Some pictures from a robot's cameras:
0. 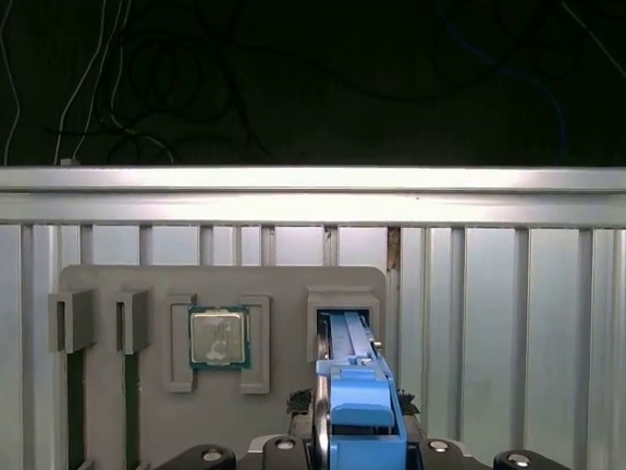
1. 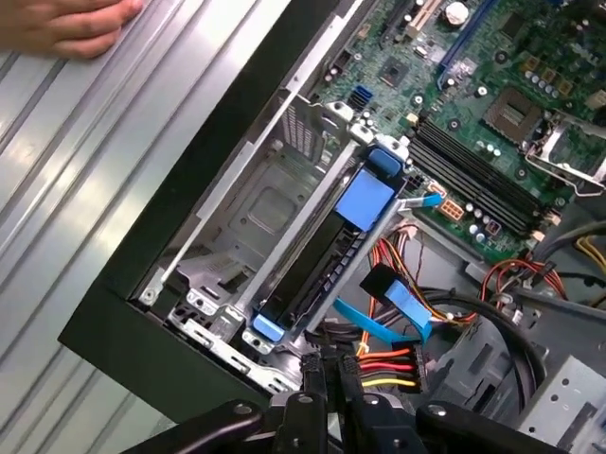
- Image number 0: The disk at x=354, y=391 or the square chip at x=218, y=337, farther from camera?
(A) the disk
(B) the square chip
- B
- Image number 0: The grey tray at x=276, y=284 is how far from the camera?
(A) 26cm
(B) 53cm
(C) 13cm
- A
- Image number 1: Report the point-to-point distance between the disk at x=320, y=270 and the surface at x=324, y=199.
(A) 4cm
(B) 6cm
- A
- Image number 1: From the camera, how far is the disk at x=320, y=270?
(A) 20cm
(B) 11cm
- A
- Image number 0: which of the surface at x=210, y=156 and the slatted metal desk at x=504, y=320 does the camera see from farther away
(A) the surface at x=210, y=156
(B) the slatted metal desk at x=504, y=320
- A
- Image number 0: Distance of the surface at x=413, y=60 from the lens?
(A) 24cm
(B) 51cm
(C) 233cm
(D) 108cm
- D
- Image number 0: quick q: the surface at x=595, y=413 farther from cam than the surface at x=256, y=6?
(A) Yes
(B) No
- B
